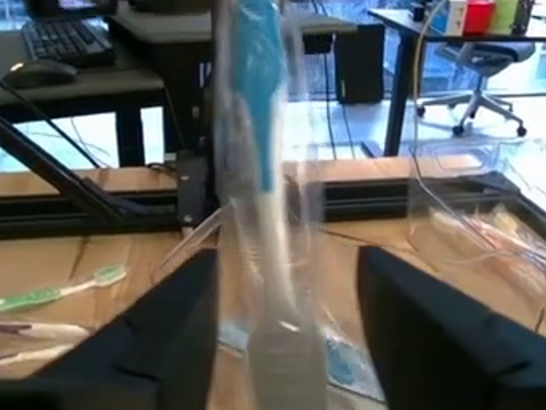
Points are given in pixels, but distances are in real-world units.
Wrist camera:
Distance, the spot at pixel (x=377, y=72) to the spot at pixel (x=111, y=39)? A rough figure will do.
102 inches
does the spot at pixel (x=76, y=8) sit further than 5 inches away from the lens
yes
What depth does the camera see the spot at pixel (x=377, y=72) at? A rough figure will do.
134 inches
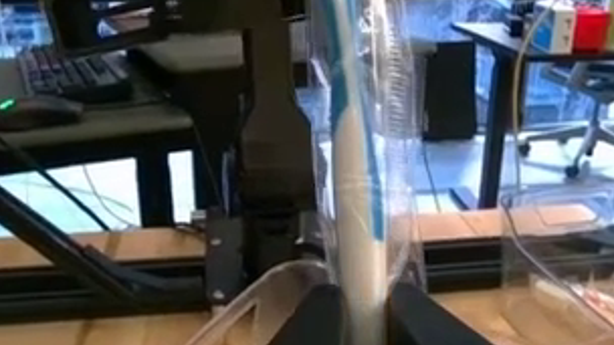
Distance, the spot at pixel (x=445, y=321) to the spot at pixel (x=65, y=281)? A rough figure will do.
22 inches
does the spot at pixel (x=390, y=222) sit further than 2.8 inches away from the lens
yes
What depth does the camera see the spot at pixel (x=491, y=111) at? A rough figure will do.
111 inches
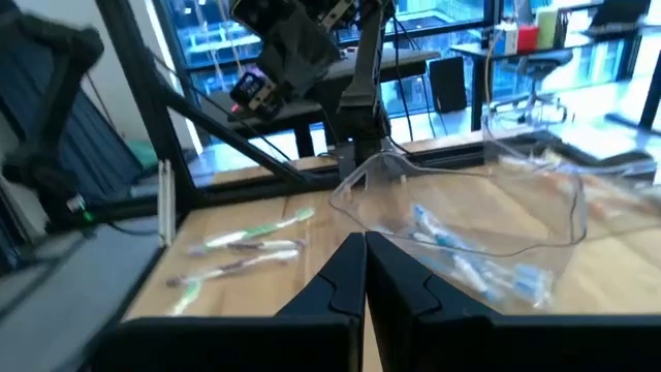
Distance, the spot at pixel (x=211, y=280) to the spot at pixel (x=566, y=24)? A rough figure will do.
97 inches
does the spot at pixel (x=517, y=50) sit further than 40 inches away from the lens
yes
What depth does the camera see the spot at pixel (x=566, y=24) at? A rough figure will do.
79 inches
